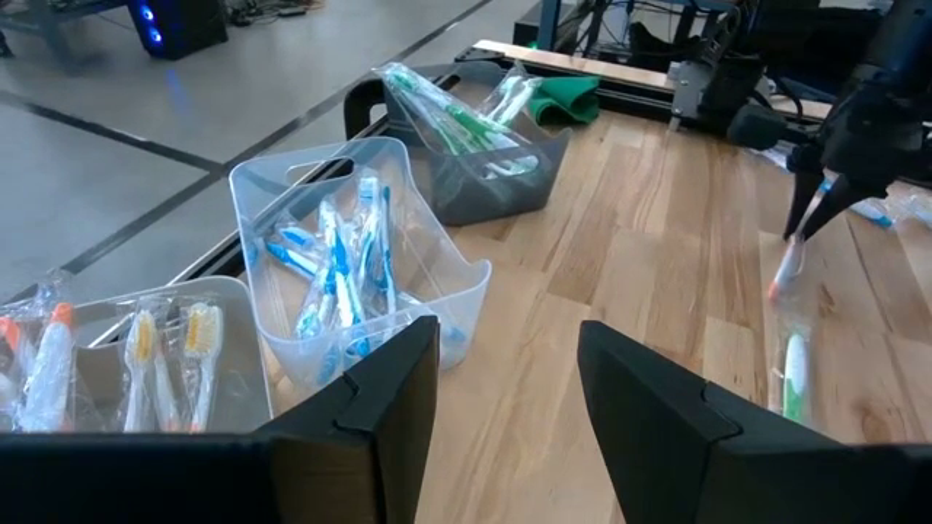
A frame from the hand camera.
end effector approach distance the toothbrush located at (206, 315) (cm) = 13.7
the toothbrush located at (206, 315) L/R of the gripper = left
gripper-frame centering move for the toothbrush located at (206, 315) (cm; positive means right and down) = (-15.6, 5.8)
